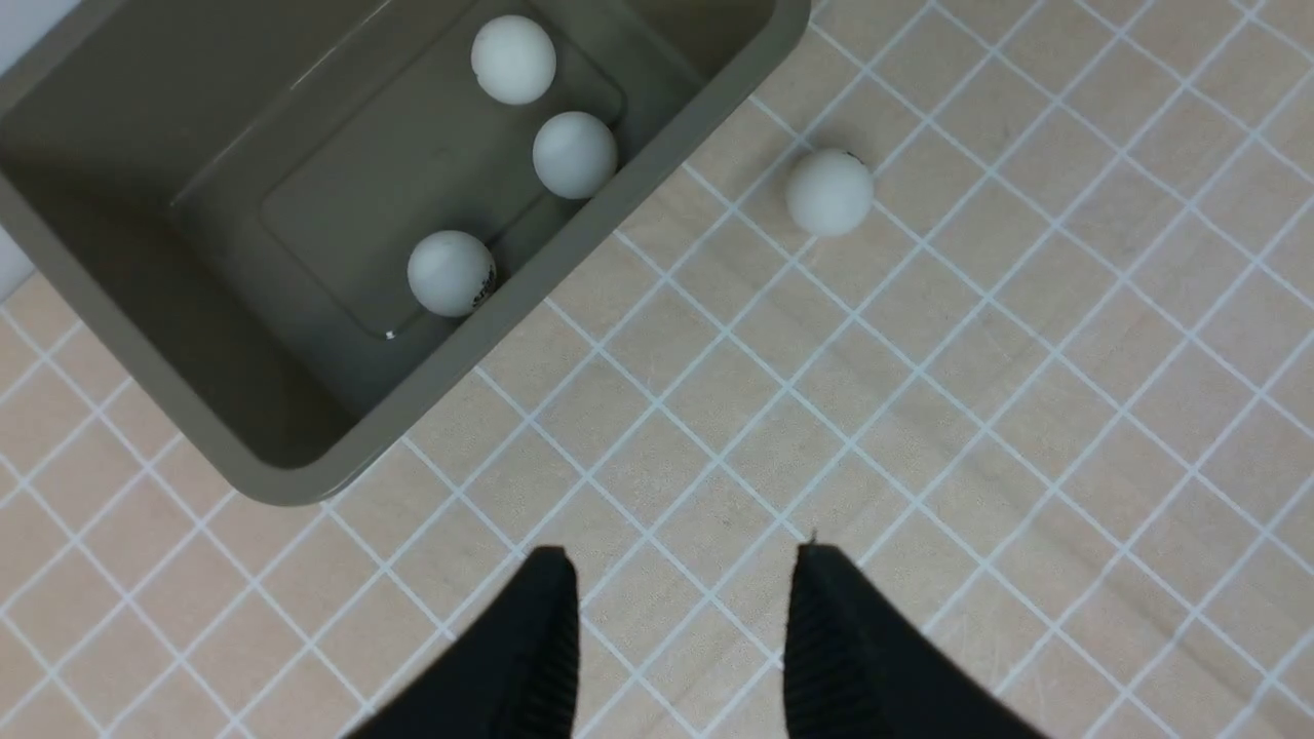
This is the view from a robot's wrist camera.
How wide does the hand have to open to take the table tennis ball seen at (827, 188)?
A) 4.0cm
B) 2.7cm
A
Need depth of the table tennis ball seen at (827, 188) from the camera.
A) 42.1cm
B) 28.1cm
A
